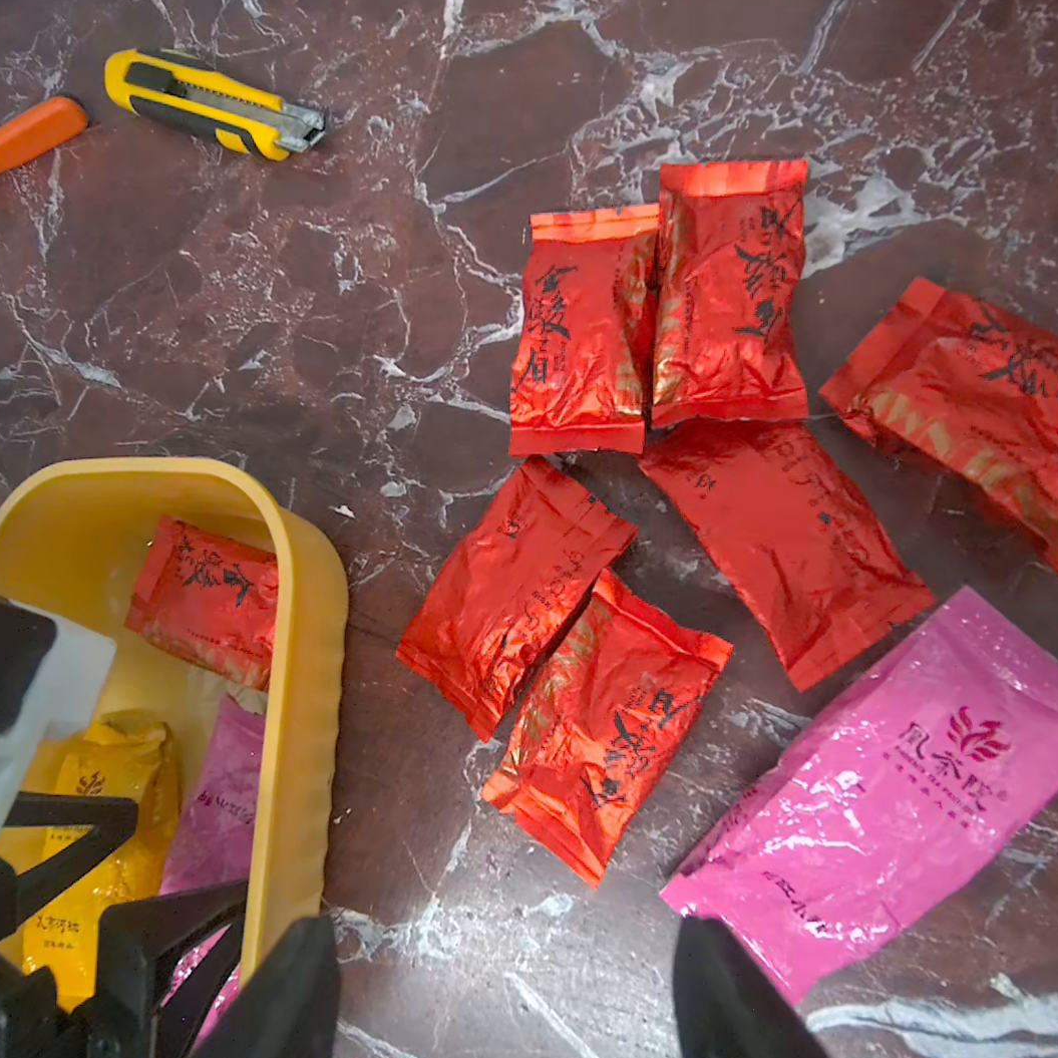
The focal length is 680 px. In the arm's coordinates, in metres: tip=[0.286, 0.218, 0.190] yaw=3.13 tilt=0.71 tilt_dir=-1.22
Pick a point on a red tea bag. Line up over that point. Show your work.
Red tea bag: pixel (629, 673)
Going straight down, the gripper lands at: (632, 807)
Offset right in the image ≈ 0.000 m
Offset up in the image ≈ 0.044 m
Image right, in the arm's axes = (cos(yaw), sin(yaw)) = (cos(3.13), sin(3.13)) = (-1.000, 0.012)
Image up, in the arm's axes = (-sin(yaw), cos(yaw)) = (-0.012, -1.000)
Move = offset right × image right + offset up × image up = 0.000 × (-1.000, 0.012) + 0.044 × (-0.012, -1.000) = (-0.001, -0.044) m
Target = tip + move = (0.286, 0.218) + (-0.001, -0.044) = (0.285, 0.174) m
Distance to move = √((-0.001)² + (-0.044)²) = 0.044 m
Lined up already (within 0.02 m)? 0.044 ≥ 0.02, so no
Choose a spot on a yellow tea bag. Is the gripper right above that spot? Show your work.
Yellow tea bag: pixel (120, 753)
Going straight down, the gripper lands at: (632, 807)
Offset right in the image ≈ -0.233 m
Offset up in the image ≈ 0.012 m
Image right, in the arm's axes = (cos(yaw), sin(yaw)) = (cos(3.13), sin(3.13)) = (-1.000, 0.012)
Image up, in the arm's axes = (-sin(yaw), cos(yaw)) = (-0.012, -1.000)
Move = offset right × image right + offset up × image up = -0.233 × (-1.000, 0.012) + 0.012 × (-0.012, -1.000) = (0.233, -0.015) m
Target = tip + move = (0.286, 0.218) + (0.233, -0.015) = (0.519, 0.203) m
Distance to move = √(0.233² + (-0.015)²) = 0.233 m
Lined up (within 0.02 m)? 0.233 ≥ 0.02, so no
